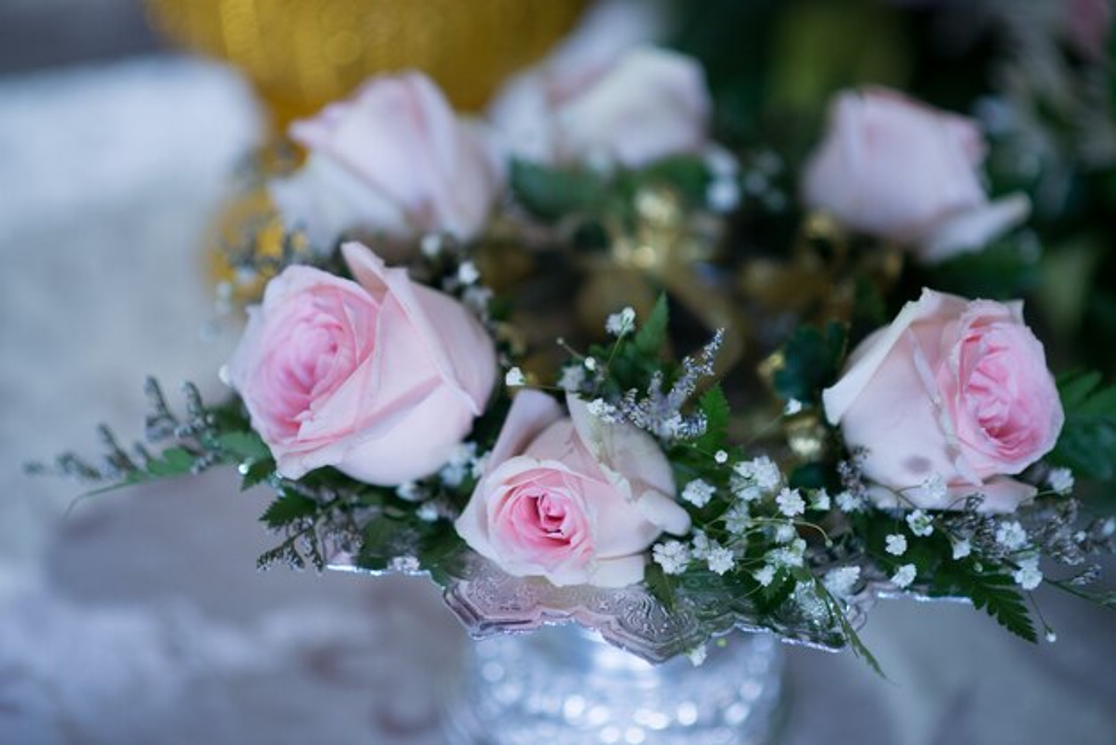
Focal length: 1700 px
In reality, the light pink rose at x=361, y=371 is 0.057 meters wide.
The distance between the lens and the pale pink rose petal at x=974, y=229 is 0.455 meters.
